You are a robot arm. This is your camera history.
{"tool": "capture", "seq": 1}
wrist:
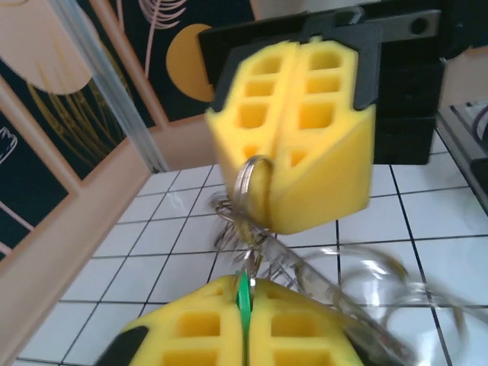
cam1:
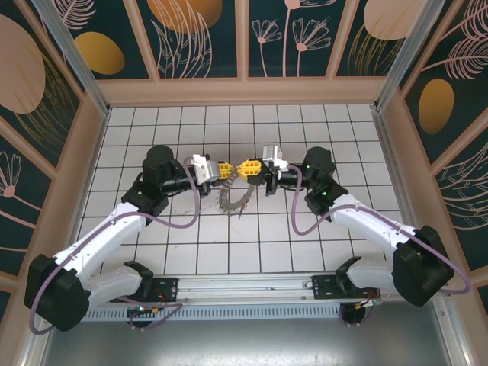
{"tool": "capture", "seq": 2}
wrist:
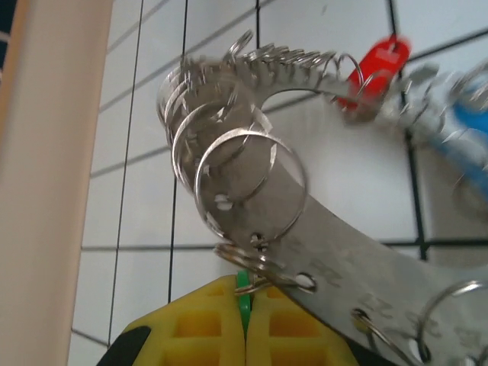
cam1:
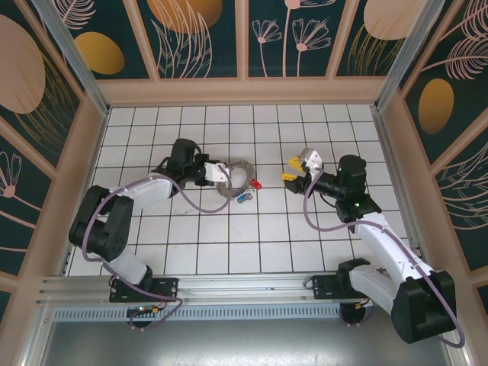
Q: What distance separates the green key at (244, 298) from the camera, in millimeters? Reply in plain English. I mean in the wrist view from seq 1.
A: It's about 76 millimetres away.
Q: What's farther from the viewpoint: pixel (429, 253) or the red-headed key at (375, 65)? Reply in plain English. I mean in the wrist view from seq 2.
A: The red-headed key at (375, 65) is more distant.
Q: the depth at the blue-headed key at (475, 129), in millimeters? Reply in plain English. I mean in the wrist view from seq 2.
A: Roughly 138 millimetres from the viewpoint.
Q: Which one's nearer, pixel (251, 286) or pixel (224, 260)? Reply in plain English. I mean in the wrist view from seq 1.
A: Pixel (251, 286), by the look of it.
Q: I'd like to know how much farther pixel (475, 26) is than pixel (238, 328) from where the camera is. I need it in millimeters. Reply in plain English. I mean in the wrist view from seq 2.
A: The gap is 84 millimetres.
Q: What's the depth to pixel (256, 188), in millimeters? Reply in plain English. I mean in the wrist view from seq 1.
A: I'd say 75 millimetres.
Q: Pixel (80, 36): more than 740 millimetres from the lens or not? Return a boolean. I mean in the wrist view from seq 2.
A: False
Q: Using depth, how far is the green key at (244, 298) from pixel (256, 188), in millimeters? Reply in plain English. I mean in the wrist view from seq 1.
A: The distance is about 28 millimetres.
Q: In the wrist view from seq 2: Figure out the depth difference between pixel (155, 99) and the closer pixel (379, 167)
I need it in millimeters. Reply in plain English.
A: 176 millimetres behind.
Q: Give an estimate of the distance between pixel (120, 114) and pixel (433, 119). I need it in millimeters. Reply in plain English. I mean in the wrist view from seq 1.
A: It's about 819 millimetres.
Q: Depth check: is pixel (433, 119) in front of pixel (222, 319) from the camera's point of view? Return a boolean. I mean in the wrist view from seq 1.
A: False
